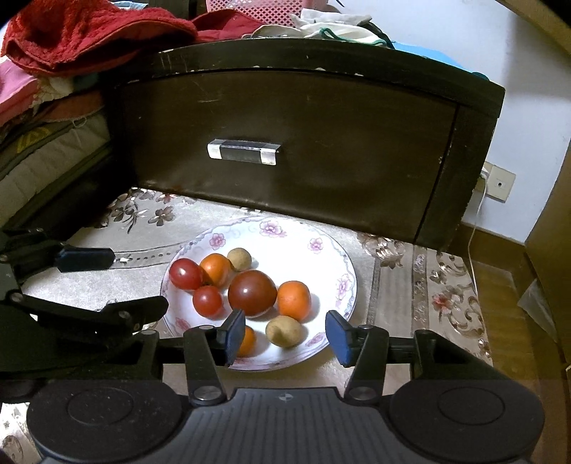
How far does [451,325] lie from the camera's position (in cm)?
22.3

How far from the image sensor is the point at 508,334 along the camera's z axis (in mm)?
484

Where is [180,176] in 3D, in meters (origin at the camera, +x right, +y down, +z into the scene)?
(-0.160, -0.112, 0.359)

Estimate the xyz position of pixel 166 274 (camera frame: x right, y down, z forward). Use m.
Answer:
(-0.116, 0.022, 0.233)

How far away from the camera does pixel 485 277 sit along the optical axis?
2.071ft

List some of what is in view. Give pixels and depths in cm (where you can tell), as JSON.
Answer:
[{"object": "big dark red tomato", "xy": [252, 293], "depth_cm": 20.9}, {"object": "white flowered plate", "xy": [295, 236], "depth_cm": 28.9}, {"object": "clear handle", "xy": [244, 151]}, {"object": "wall socket", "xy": [499, 184], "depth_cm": 52.6}]

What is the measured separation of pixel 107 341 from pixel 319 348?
0.14 meters

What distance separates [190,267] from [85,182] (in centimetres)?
30.7

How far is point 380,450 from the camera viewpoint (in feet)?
0.12

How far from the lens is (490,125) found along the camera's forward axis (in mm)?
181

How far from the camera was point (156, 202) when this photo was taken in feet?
1.21

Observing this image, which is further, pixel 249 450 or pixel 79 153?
pixel 79 153

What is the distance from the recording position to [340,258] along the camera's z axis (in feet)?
0.83

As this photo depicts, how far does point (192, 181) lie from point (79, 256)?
24.5 cm

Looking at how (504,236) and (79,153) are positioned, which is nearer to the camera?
(79,153)

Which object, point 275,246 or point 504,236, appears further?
point 504,236

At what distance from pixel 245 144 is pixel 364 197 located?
0.15 meters

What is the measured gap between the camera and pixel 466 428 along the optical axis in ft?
0.12
